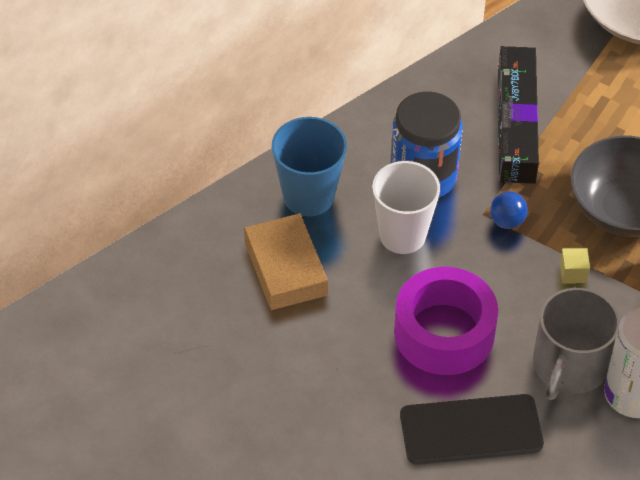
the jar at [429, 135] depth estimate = 2.15 metres
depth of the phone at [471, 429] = 2.04 metres
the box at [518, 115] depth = 2.26 metres
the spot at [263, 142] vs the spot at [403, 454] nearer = the spot at [403, 454]
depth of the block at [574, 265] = 2.14 metres
